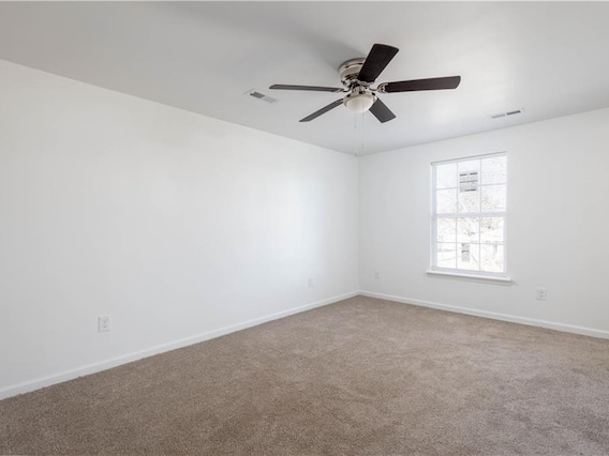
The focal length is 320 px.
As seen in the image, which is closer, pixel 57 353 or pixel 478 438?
pixel 478 438

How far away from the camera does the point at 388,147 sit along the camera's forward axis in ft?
15.6

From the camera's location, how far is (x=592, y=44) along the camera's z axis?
210 cm

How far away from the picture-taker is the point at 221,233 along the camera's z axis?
3.49m

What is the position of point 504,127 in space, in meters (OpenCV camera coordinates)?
(2.42, -1.21, 3.89)

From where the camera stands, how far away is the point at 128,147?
2.81m

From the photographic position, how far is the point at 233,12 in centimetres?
175

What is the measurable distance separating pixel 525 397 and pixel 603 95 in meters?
2.79

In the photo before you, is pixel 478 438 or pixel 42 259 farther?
pixel 42 259

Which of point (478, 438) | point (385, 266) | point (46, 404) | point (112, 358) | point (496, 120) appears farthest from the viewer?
point (385, 266)

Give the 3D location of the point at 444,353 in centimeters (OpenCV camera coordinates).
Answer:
(129, 116, 295)

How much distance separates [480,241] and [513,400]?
2449mm

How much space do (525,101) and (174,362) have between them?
13.3 ft

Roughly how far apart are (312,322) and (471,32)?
3181mm

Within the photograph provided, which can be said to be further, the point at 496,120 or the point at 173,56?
the point at 496,120

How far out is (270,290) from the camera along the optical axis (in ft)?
13.1

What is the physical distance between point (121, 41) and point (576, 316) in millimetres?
4861

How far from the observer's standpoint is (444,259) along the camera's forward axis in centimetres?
455

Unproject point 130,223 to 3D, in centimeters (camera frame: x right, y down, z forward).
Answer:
(-155, -4, 282)

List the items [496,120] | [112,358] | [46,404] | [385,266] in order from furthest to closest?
[385,266] > [496,120] > [112,358] > [46,404]

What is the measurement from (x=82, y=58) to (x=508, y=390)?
383 centimetres

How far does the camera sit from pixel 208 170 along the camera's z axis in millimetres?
3380

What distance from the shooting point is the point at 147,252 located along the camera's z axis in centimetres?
293
